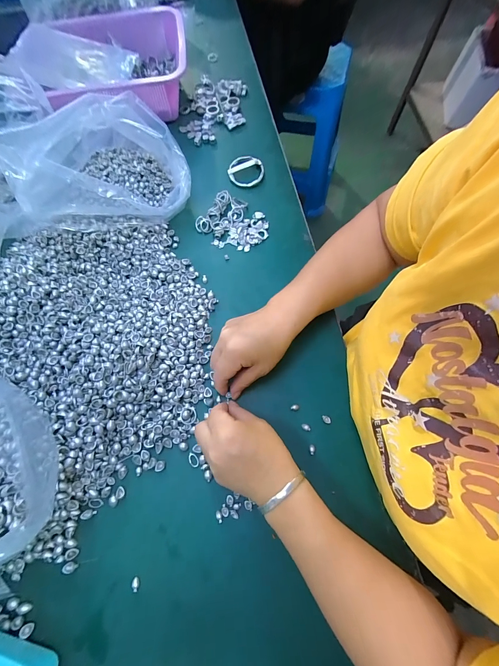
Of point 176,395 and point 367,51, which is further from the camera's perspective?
point 367,51

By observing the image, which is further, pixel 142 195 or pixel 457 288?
pixel 142 195

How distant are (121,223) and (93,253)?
0.202ft

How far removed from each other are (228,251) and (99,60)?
1.485 ft

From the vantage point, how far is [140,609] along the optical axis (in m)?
0.251

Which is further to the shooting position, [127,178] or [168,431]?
[127,178]

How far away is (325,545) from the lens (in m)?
0.218

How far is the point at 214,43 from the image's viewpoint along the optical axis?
1.950 ft

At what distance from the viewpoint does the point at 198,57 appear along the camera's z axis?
593 mm

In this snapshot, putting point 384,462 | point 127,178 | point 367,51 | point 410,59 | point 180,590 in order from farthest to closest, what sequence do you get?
point 410,59 > point 367,51 > point 127,178 > point 180,590 > point 384,462

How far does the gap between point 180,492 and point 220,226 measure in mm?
373

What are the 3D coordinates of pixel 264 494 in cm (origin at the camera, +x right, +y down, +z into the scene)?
(1.2, 14.8, 24.2)

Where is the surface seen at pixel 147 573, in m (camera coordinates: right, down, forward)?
(-0.107, 0.252, 0.265)

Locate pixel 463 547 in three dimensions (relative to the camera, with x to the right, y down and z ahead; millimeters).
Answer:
(127, 129, 163)

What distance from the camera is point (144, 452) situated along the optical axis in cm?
30.8

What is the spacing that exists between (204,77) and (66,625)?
84.3 centimetres

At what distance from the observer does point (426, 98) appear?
4.076ft

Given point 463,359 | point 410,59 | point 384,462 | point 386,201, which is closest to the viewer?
point 463,359

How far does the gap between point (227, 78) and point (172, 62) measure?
0.111m

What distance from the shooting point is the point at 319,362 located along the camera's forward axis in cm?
34.6

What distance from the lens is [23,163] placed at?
0.996ft

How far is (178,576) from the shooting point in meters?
0.264

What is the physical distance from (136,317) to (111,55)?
52.2 cm
